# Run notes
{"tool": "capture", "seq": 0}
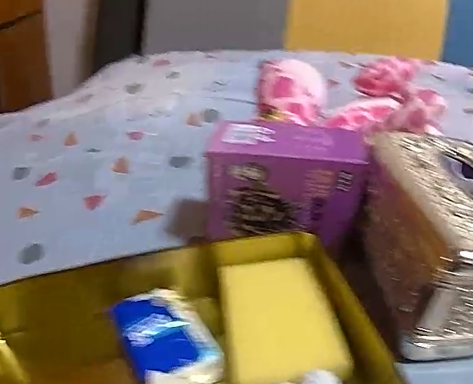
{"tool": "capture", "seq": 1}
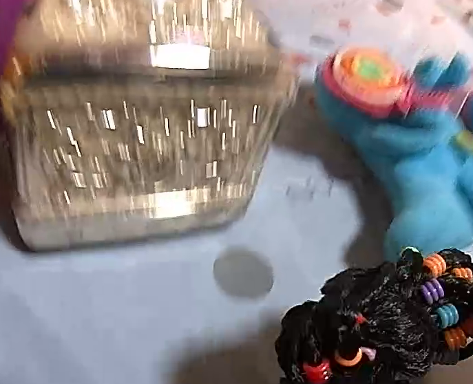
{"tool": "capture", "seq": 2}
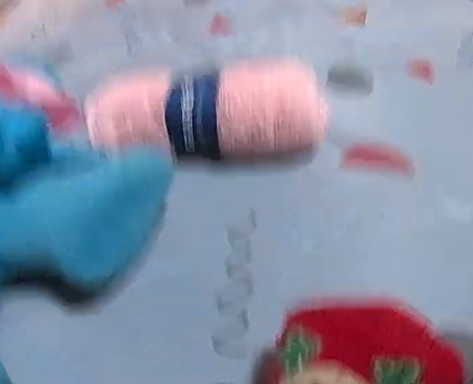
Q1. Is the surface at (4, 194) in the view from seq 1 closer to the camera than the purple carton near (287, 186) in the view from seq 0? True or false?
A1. True.

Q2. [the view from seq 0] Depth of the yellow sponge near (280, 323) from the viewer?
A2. 0.254 m.

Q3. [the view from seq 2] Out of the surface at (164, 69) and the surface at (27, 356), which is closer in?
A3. The surface at (27, 356).

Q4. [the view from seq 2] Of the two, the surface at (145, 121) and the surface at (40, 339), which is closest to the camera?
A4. The surface at (40, 339).

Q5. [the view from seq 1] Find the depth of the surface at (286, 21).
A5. 0.471 m.

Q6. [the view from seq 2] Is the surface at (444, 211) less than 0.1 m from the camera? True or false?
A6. False.

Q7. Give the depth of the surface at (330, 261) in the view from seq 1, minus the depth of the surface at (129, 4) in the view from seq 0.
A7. -0.873 m.

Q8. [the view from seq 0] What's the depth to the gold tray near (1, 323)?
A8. 0.289 m.

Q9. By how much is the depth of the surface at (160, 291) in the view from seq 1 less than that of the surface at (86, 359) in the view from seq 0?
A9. 0.087 m.

